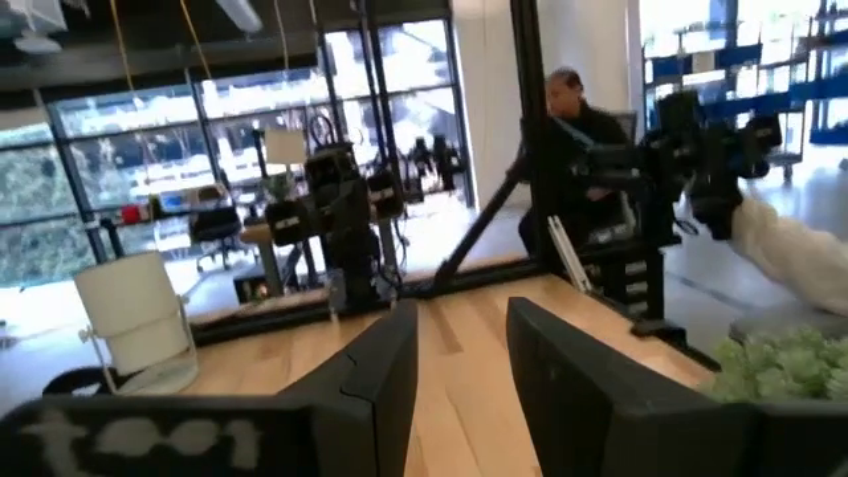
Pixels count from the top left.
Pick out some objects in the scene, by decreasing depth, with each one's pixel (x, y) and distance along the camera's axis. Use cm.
- metal shelving rack: [757, 100], 393.7 cm
- metal shelving rack: [822, 137], 387.0 cm
- black office chair: [221, 225], 383.0 cm
- black office chair: [624, 227], 89.0 cm
- green succulent plant: [799, 363], 23.9 cm

